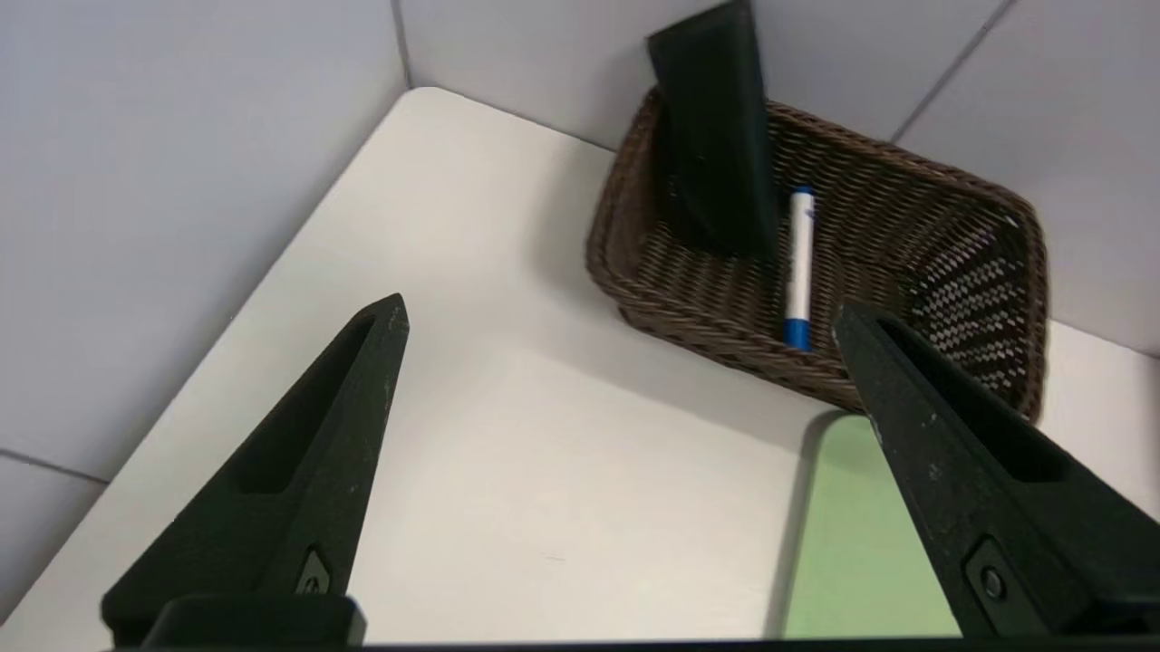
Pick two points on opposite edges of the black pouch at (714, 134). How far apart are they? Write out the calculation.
Actual size: about 6.5 cm
Edges: (670, 141), (767, 127)
Size in the image = sqrt((767 - 670)^2 + (141 - 127)^2) = 98 px
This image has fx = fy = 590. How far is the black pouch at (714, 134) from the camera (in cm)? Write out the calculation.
Distance = focal length * actual size / size in the image = 590 * 6.5 / 98 = 39.1 cm
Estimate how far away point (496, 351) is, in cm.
43.4
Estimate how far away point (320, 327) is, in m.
0.427
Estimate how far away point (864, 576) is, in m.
0.388
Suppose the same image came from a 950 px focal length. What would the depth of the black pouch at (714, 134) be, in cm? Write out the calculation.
Distance = focal length * actual size / size in the image = 950 * 6.5 / 98 = 63.0 cm
